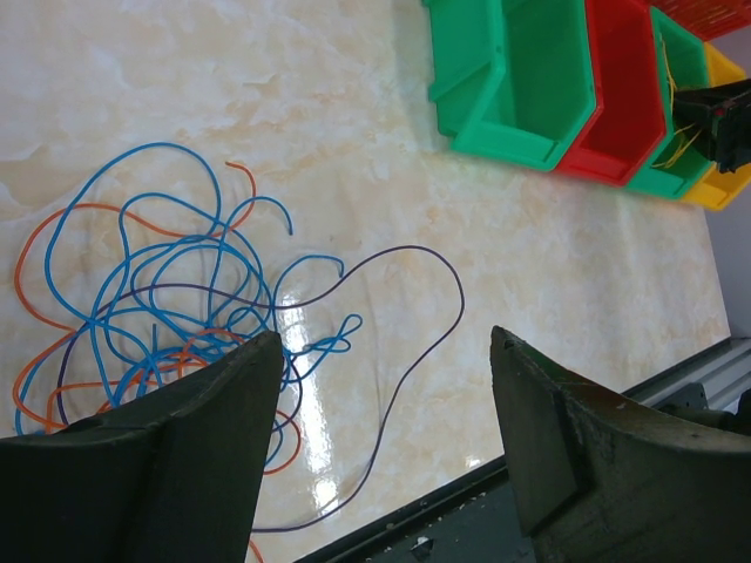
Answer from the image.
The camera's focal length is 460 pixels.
> what depth is the green bin seen at <512, 90> at
About 45.0cm.
> Which side of the fingers is the green bin seen at <512, 90> on, and how far over?
12.5cm right or so.
